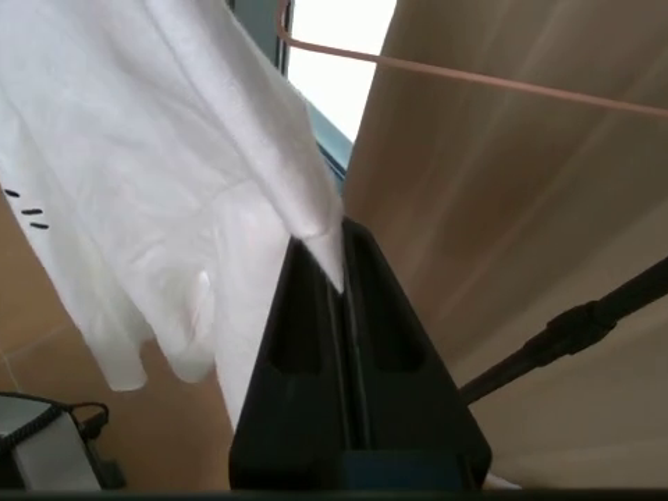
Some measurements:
Prompt: Give me the range from the camera to the spot at (419,249). Report lengths in cm. Answer in a sentence.
Response: It's roughly 84.9 centimeters from the lens.

Prompt: What's the distance from my viewpoint to the spot at (327,78) in cm? Answer in a sentence.
Response: The spot at (327,78) sits about 131.2 centimeters away.

Prompt: Guess how far the spot at (462,320) is from the lens. Report lengths in cm. Tell me briefly.
Response: Estimated at 93.9 centimeters.

Prompt: Does the spot at (665,476) lie farther from the camera than the spot at (195,412)? Write 1 for yes and 0 for no.
Response: 0

